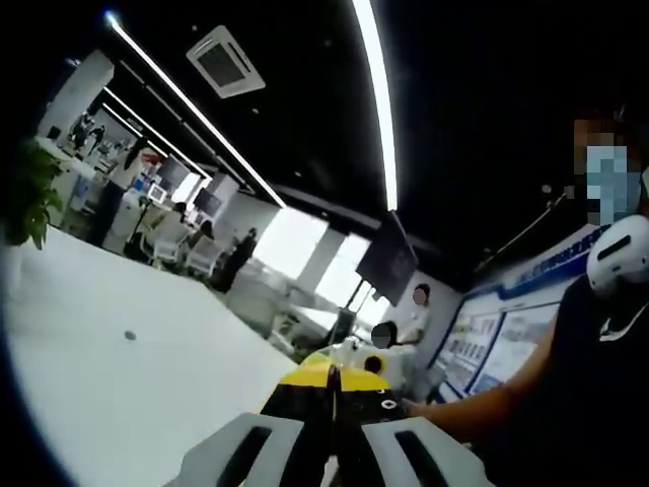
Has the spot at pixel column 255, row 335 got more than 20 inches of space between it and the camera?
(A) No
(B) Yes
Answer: B
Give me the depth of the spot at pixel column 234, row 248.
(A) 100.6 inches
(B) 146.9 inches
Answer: B
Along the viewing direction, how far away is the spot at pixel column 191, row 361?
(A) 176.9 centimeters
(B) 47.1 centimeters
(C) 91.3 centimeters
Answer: B
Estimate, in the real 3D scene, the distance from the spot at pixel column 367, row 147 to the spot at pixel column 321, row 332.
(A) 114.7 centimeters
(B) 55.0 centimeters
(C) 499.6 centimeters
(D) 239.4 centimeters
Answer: D
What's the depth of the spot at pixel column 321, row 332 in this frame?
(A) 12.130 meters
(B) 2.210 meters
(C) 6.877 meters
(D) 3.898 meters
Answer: B
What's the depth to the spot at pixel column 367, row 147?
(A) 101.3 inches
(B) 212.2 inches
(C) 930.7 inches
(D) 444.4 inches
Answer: A
